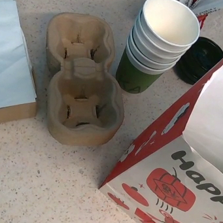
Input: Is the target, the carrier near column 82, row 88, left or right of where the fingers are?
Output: left
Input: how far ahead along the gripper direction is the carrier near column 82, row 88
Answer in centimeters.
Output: 28.7 cm
